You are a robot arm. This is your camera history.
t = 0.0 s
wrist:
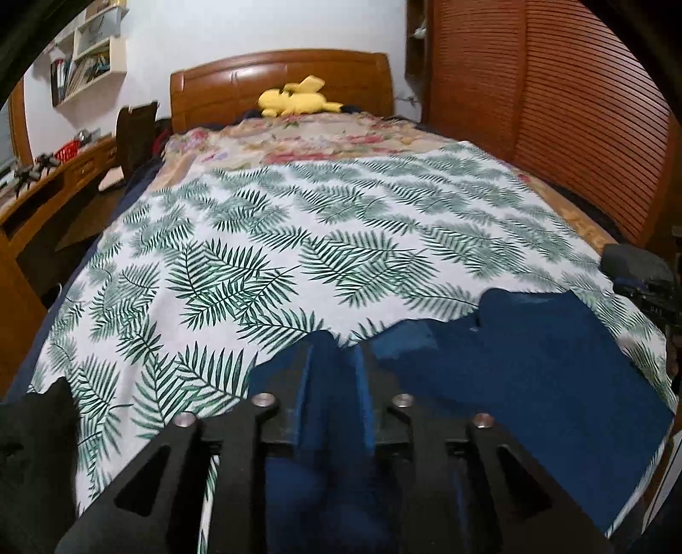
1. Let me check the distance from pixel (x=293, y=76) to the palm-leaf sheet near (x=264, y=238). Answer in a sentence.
The actual distance between pixel (x=293, y=76) and the palm-leaf sheet near (x=264, y=238) is close to 55.2 inches.
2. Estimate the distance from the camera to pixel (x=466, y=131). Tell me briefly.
The depth of pixel (x=466, y=131) is 40.4 inches.
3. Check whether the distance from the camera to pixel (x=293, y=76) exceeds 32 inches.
yes
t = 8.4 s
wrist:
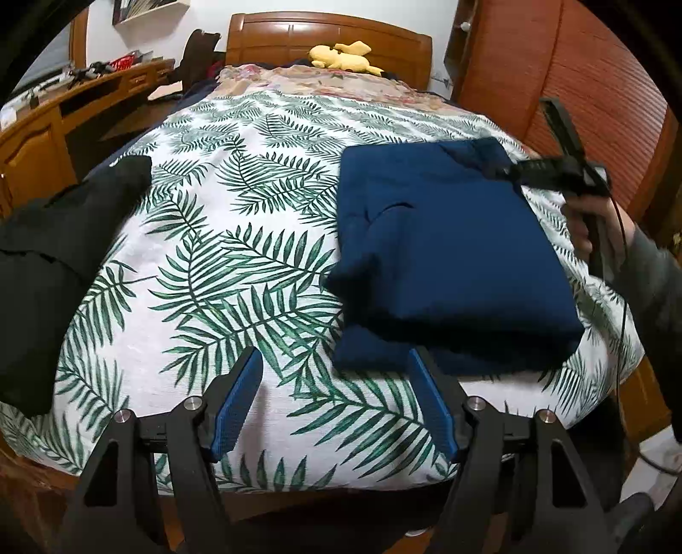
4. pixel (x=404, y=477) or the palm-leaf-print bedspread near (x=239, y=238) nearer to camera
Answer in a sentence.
Of pixel (x=404, y=477) and the palm-leaf-print bedspread near (x=239, y=238), the shallower in depth is pixel (x=404, y=477).
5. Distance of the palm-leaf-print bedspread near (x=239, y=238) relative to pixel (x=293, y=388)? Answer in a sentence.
The actual distance between pixel (x=293, y=388) and the palm-leaf-print bedspread near (x=239, y=238) is close to 5.9 inches.
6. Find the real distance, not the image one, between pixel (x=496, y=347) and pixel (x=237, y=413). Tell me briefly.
Straight-line distance, pixel (x=496, y=347) to pixel (x=237, y=413): 6.5 inches.
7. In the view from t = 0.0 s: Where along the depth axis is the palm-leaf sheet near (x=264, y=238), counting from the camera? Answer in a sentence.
As far as I can tell, the palm-leaf sheet near (x=264, y=238) is 16.4 inches from the camera.
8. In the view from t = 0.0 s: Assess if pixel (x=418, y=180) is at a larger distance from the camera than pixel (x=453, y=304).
yes
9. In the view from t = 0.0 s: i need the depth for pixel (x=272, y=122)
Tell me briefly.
The picture puts pixel (x=272, y=122) at a depth of 43.4 inches.
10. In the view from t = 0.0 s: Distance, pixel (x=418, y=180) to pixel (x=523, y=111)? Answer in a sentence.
Measured in 3D, the distance from pixel (x=418, y=180) to pixel (x=523, y=111) is 27.1 inches.
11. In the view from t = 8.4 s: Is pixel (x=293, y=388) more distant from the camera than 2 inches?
yes
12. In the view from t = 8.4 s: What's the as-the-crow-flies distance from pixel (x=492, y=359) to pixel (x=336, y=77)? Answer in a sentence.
The actual distance between pixel (x=492, y=359) and pixel (x=336, y=77) is close to 60.6 inches.
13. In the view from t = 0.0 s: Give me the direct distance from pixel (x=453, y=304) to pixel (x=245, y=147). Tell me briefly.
distance from pixel (x=453, y=304) to pixel (x=245, y=147) is roughly 38.7 inches
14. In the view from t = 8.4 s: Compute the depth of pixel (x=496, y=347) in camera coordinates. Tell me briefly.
The range from the camera to pixel (x=496, y=347) is 6.1 inches.
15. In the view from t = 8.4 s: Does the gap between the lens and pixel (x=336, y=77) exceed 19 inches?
yes
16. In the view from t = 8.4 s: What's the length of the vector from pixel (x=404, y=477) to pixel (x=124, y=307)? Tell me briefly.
The distance separating pixel (x=404, y=477) and pixel (x=124, y=307) is roughly 9.0 inches.
